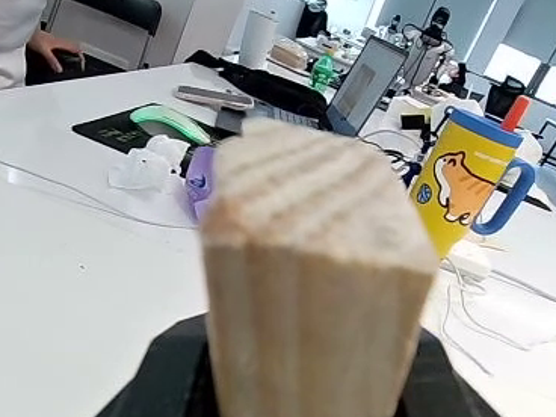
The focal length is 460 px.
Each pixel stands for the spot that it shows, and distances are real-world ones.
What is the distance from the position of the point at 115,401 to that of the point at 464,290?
0.628 meters

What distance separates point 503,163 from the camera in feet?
1.663

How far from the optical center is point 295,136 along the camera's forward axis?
7.8 cm

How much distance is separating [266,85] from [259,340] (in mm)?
1264

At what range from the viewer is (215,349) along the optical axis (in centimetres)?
5.9

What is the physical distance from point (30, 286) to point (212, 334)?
34.7 cm

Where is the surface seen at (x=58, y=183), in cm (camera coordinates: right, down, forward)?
(-23.6, -2.4, 51.3)

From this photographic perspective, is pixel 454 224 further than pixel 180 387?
Yes

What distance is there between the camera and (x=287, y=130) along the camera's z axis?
80 millimetres

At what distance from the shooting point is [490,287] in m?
0.655

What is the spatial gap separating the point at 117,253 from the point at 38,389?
0.578 ft

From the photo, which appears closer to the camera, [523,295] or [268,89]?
[523,295]

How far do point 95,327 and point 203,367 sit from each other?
30.2 centimetres

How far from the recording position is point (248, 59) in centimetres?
147.1

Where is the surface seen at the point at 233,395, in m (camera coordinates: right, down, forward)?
(-0.006, 0.025, 0.059)

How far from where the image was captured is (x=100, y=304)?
0.358m

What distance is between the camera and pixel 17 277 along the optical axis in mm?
356

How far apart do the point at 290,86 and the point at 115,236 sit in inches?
35.99

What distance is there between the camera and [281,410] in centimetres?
5.8

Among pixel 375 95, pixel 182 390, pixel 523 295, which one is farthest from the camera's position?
pixel 375 95

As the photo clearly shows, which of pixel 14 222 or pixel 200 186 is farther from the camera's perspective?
pixel 200 186

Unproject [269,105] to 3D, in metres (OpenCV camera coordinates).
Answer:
(-0.020, -0.256, 1.227)

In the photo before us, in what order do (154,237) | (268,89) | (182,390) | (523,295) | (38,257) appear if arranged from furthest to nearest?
1. (268,89)
2. (523,295)
3. (154,237)
4. (38,257)
5. (182,390)
